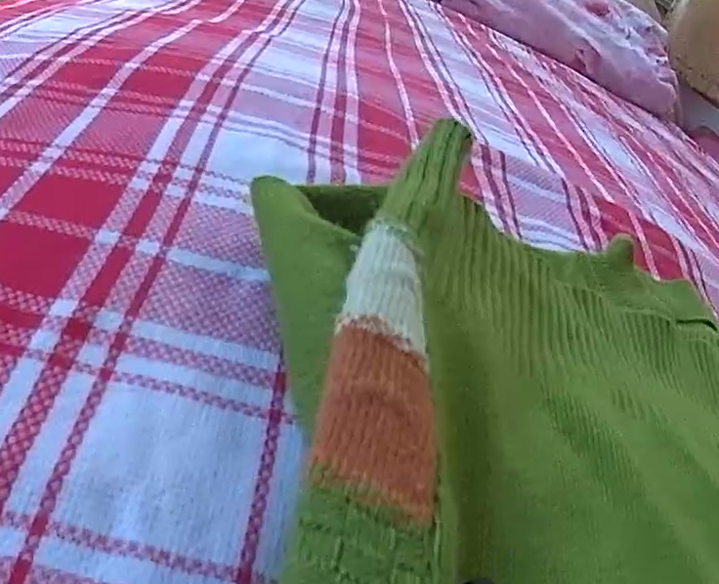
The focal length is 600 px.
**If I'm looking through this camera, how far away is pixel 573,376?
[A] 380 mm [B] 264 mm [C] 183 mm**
[C] 183 mm

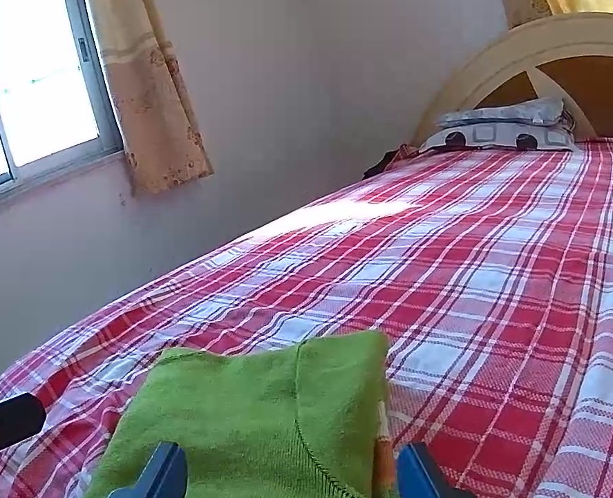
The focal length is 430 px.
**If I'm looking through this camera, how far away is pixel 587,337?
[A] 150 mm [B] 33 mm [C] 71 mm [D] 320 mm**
[D] 320 mm

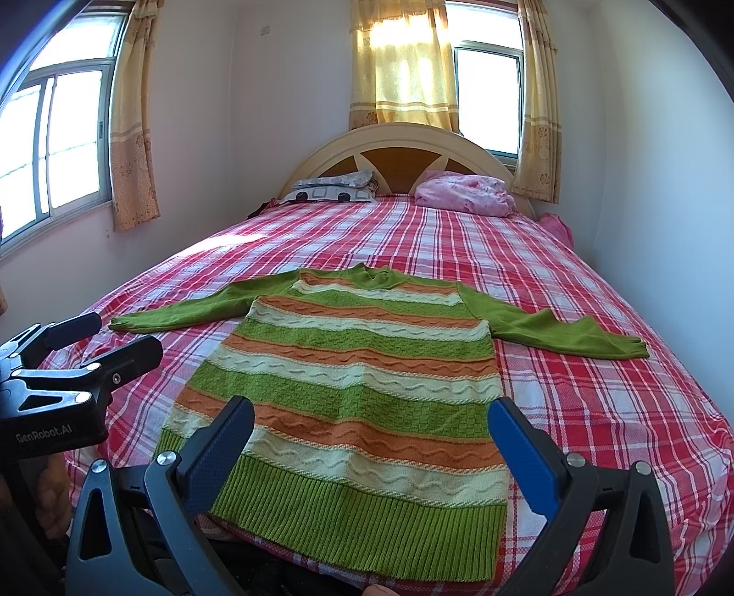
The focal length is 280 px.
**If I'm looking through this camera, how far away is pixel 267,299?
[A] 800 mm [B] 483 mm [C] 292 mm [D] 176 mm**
[B] 483 mm

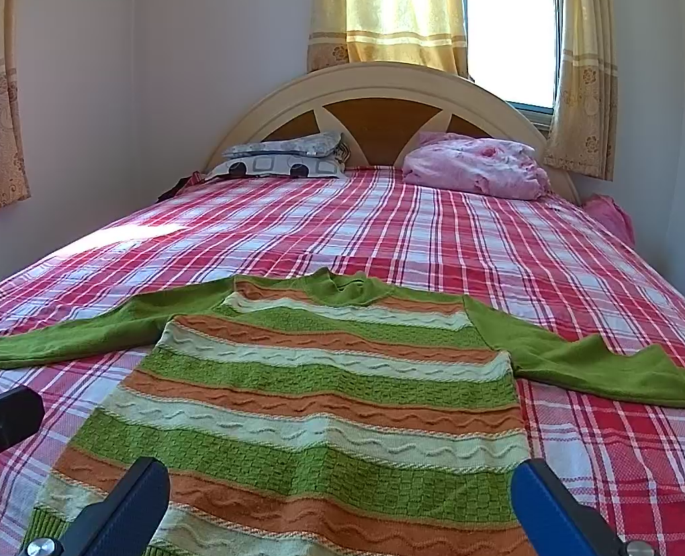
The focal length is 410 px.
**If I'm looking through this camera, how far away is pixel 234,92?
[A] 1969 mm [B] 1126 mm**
[A] 1969 mm

